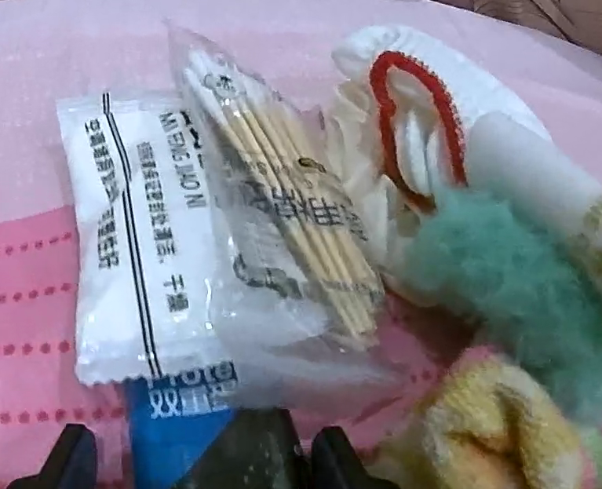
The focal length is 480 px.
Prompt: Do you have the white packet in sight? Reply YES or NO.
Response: YES

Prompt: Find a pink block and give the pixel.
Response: I can't find the pink block in this picture.

